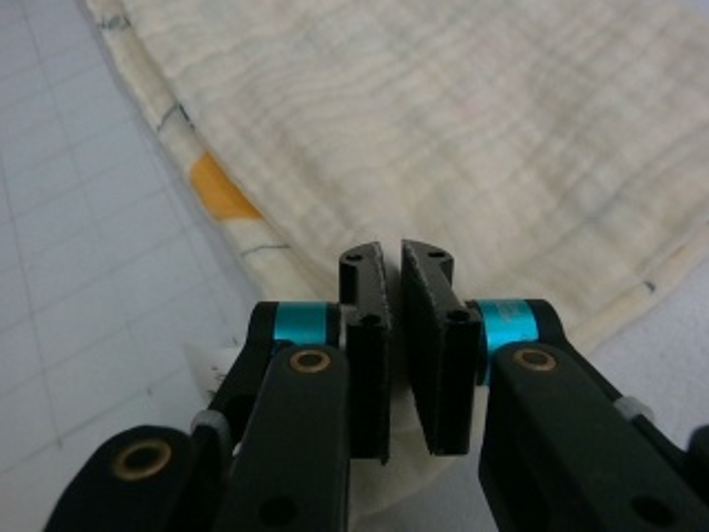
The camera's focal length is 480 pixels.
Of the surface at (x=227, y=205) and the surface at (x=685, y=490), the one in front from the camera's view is the surface at (x=685, y=490).
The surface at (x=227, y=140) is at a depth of six inches.
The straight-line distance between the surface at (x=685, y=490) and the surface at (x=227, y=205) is five inches.
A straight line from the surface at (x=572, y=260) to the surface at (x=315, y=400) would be three inches long.
